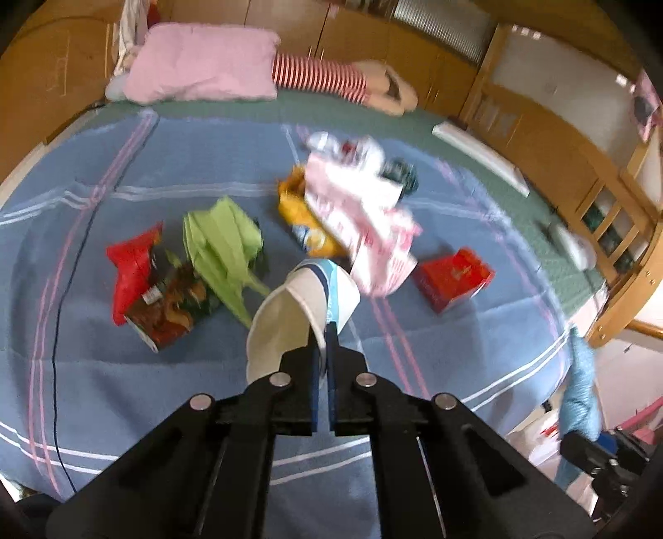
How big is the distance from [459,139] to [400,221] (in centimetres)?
107.6

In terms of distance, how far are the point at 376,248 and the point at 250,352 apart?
5.14 inches

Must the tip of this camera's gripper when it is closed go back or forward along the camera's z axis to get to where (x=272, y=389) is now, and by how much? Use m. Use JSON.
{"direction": "back", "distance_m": 0.060}

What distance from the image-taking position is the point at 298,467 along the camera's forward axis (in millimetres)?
134

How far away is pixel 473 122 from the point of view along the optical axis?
1.279 m

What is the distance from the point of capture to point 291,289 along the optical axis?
10.8cm

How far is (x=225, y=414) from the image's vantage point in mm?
64

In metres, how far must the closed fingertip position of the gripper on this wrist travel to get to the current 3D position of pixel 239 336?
0.089

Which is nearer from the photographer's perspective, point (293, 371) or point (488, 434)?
point (488, 434)

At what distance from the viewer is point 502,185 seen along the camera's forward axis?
70.2 cm

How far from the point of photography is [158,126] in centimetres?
39.1

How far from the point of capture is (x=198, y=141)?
376mm

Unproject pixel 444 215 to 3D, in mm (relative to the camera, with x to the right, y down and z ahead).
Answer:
(215, -89, 400)

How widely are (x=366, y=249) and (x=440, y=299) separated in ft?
0.350

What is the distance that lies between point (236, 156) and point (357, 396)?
0.394 meters

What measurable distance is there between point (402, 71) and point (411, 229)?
143.7 centimetres

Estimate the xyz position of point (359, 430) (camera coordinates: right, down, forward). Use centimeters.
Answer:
(1.1, 4.9, 6.4)

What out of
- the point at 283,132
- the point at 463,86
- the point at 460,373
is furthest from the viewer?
the point at 463,86

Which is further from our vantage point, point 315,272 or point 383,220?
point 383,220

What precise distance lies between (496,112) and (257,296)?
172.3 cm

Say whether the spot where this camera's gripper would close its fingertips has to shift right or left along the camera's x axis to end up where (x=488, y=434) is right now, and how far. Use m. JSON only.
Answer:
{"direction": "right", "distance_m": 0.047}

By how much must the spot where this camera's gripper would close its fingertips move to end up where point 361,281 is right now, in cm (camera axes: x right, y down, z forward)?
(3.6, -2.2, 9.0)

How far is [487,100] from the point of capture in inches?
43.47

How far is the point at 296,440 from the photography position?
146 mm

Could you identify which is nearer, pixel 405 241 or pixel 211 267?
pixel 211 267

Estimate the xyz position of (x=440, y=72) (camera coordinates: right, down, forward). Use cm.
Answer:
(73.0, -118.4, 108.7)

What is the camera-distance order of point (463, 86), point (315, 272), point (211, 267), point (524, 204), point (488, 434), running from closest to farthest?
point (488, 434) < point (315, 272) < point (211, 267) < point (524, 204) < point (463, 86)
